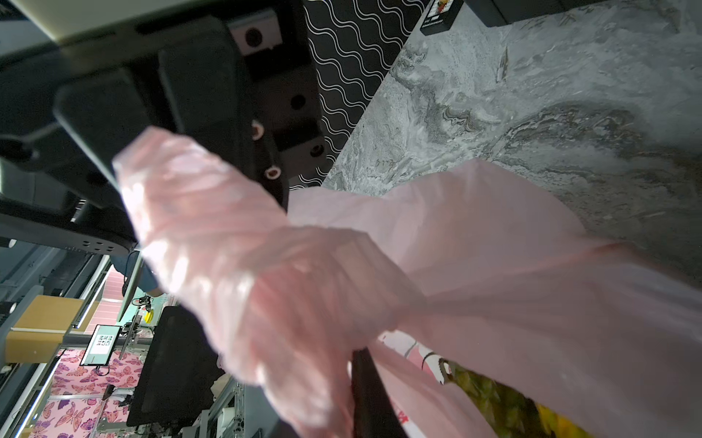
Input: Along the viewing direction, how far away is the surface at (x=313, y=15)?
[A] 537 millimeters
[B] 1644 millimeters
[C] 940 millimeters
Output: A
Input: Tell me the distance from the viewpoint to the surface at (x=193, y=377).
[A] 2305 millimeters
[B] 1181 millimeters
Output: B
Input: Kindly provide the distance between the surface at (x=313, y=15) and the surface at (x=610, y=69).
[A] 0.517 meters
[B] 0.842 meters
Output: A
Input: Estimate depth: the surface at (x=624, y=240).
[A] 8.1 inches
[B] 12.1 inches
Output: A
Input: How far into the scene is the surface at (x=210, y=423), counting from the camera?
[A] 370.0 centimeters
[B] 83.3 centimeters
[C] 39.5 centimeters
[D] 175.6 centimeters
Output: B
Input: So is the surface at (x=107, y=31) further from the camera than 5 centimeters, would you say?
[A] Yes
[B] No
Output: A
